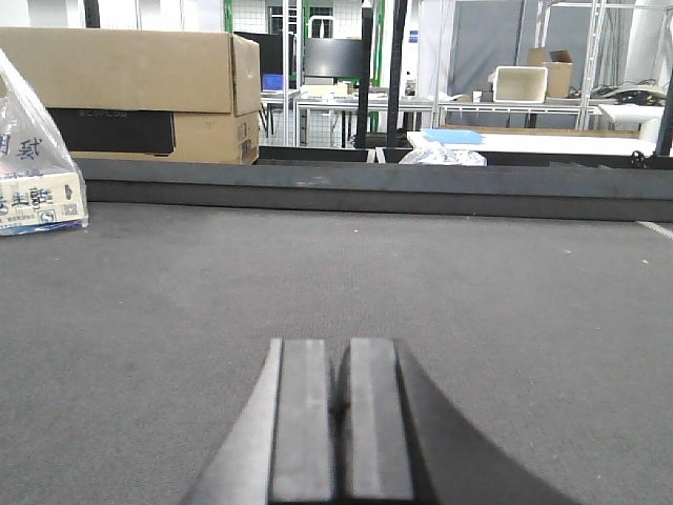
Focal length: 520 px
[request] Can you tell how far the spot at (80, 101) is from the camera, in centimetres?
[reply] Roughly 89 centimetres
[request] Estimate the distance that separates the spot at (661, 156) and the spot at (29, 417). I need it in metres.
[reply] Roughly 1.92 metres
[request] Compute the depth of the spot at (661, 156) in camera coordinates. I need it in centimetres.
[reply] Roughly 173 centimetres
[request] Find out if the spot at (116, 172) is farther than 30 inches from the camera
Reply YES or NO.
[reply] YES
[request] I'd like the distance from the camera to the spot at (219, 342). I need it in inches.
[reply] Roughly 19 inches
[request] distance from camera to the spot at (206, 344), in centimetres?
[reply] Roughly 47 centimetres
